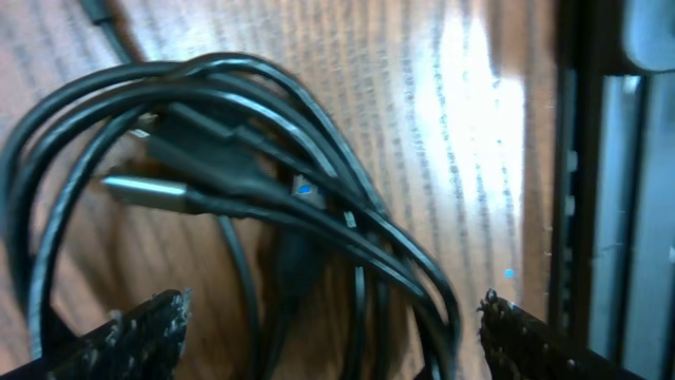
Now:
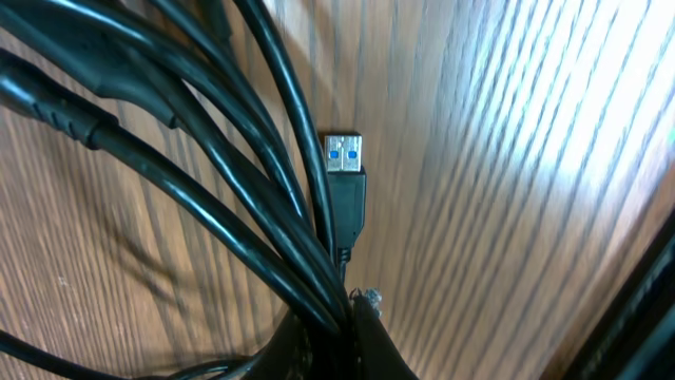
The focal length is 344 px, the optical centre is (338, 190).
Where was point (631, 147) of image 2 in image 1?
[480, 288]
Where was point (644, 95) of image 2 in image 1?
[467, 250]
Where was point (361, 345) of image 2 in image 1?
on the gripper
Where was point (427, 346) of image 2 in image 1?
out of view
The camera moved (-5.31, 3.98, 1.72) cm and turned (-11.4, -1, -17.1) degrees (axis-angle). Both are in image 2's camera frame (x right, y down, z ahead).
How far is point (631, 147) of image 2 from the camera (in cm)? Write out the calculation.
Same point in image 1: (480, 288)
Lens distortion: small
With the camera's turn undone = (480, 288) rotated by (11.4, 1, 17.1) degrees = (456, 255)
Shift in x = 456 - 631 = -175 px
Pixels from centre = 456 - 338 = 118 px
Depth = (focal length * move right - pixels from centre * move ahead) / shift = (344 * (-5.31) - 118 * 1.72) / (-175) = (-1826.64 - 202.96) / (-175) = -2029.6 / (-175) = 11.6 cm
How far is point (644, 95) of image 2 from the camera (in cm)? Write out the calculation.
Same point in image 1: (467, 250)
Lens distortion: small
With the camera's turn undone = (467, 250) rotated by (11.4, 1, 17.1) degrees = (458, 217)
Shift in x = 458 - 644 = -186 px
Pixels from centre = 458 - 338 = 120 px
Depth = (focal length * move right - pixels from centre * move ahead) / shift = (344 * (-5.31) - 120 * 1.72) / (-186) = (-1826.64 - 206.4) / (-186) = -2033.04 / (-186) = 10.9 cm
